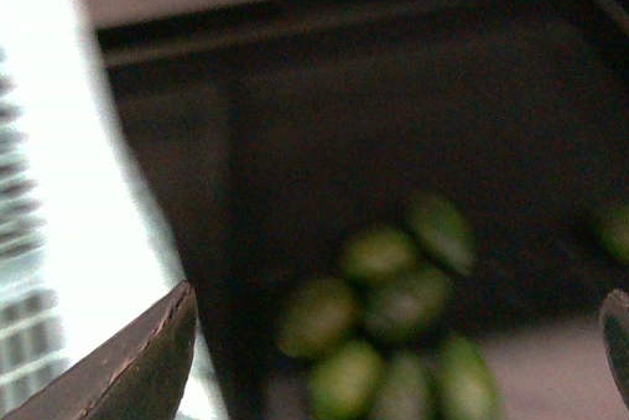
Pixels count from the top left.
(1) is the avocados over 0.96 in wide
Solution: yes
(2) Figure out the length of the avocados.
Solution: 3.9 in
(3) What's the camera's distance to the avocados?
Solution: 18.8 in
